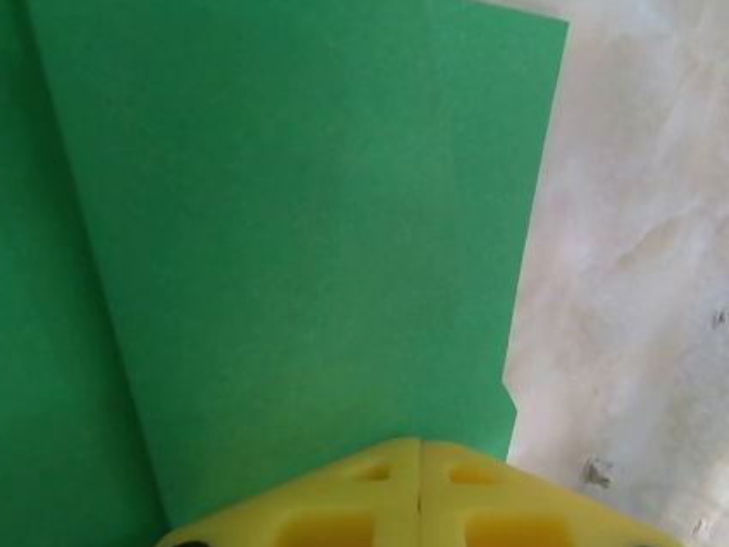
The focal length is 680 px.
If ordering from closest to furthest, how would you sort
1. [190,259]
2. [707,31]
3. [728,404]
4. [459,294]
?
[190,259]
[459,294]
[707,31]
[728,404]

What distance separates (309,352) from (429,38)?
3.8cm

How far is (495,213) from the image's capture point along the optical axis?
0.303 ft

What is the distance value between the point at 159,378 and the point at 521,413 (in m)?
0.066

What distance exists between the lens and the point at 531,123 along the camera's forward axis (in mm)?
92

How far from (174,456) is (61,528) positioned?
0.012 m

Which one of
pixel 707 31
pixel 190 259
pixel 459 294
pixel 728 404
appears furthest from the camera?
pixel 728 404

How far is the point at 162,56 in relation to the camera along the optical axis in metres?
0.057

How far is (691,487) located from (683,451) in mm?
18

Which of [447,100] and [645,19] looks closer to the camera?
[447,100]

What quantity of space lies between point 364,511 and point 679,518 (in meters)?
0.140

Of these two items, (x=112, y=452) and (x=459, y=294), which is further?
(x=459, y=294)

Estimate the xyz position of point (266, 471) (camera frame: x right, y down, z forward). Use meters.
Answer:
(-0.011, 0.022, 0.078)

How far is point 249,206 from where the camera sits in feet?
0.221

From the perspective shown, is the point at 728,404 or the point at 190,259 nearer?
the point at 190,259

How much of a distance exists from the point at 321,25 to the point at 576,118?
0.159ft

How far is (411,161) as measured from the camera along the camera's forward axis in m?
0.078

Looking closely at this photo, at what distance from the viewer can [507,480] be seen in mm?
79

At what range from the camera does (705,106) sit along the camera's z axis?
123 millimetres

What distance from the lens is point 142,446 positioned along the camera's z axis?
7.0 cm

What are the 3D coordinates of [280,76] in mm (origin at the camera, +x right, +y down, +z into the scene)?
(-8, -19, 65)

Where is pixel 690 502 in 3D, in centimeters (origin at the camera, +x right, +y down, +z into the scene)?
(8.8, 6.2, 18.0)

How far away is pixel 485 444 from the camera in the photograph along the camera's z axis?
0.106m
